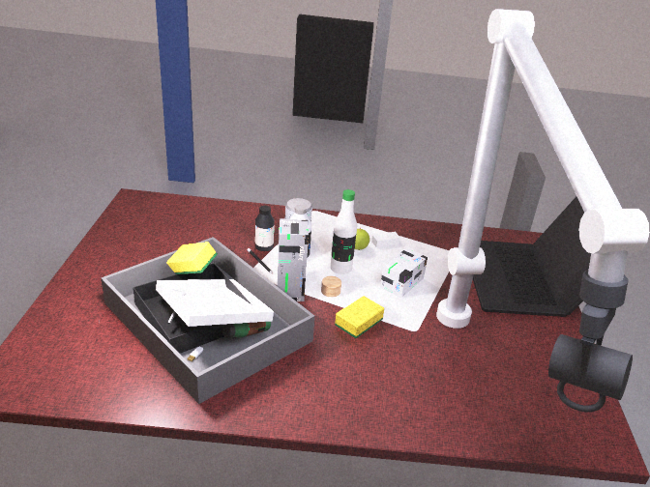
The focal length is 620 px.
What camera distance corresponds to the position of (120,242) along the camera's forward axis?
5.624 ft

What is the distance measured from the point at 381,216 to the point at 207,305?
0.721 meters

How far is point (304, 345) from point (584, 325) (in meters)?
0.689

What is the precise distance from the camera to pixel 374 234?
183.9 centimetres

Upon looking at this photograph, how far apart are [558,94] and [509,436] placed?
670 millimetres

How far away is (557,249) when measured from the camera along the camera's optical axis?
67.50 inches

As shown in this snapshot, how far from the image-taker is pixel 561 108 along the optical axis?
39.27 inches

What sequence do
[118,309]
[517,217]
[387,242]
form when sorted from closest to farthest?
1. [118,309]
2. [387,242]
3. [517,217]

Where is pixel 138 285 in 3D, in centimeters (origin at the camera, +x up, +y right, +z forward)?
(-10.1, -44.7, 152.9)

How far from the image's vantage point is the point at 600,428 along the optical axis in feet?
4.147

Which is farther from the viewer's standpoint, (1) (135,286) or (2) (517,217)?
(2) (517,217)

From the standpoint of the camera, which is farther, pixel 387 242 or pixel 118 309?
pixel 387 242

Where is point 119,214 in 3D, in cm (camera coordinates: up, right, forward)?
(8.5, -59.1, 183.4)

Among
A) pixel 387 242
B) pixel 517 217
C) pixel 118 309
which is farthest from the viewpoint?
pixel 517 217

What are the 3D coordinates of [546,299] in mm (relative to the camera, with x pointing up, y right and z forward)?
(-146, 579, 1607)

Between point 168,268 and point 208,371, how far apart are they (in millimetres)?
418

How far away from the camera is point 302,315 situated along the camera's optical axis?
1415mm

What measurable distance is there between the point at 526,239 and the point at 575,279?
31.1 cm

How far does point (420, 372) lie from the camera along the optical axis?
1.369m

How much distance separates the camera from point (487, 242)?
1.827m

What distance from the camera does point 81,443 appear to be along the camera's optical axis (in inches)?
83.92

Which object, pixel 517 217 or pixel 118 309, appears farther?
pixel 517 217

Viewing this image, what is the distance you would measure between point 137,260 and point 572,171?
1132 mm
